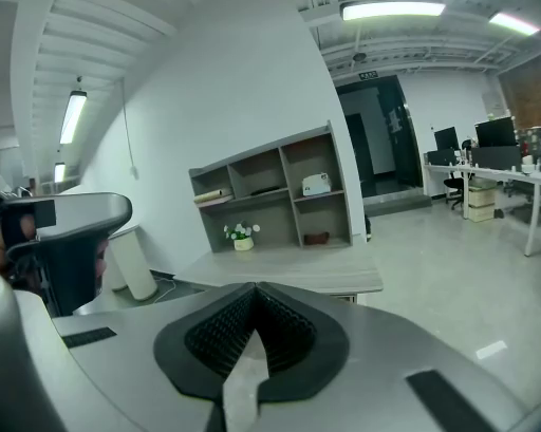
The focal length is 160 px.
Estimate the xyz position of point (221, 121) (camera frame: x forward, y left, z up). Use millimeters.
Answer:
(781, 274, 529)

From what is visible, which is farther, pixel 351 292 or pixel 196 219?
pixel 196 219

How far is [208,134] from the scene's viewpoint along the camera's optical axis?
0.826 m

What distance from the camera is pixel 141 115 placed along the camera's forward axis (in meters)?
0.955

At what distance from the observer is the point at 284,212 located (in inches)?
32.69

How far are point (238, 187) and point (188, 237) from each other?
0.633 m

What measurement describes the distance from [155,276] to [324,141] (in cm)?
201.9

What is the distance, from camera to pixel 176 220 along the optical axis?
109.8 cm

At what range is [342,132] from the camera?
0.635 m

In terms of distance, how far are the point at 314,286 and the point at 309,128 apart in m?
0.663

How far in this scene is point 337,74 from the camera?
1.988m

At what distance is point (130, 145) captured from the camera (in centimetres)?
107.9

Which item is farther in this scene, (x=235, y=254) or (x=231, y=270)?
(x=235, y=254)

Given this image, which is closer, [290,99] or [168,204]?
[290,99]

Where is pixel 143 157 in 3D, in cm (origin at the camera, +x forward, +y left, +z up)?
(105.6, 107.4, 47.7)

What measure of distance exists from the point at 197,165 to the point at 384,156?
3564 millimetres

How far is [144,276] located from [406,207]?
371.6 cm

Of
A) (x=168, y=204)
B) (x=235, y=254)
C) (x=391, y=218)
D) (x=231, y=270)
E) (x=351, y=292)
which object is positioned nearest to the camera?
(x=351, y=292)

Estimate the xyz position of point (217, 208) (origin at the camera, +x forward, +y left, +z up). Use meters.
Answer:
(0.949, 0.330, 0.043)

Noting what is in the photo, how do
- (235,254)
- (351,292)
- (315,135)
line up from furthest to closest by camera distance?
(235,254) > (315,135) > (351,292)

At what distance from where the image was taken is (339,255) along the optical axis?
24.72 inches

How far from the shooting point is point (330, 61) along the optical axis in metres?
1.674

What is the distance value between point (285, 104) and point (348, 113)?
3070 millimetres
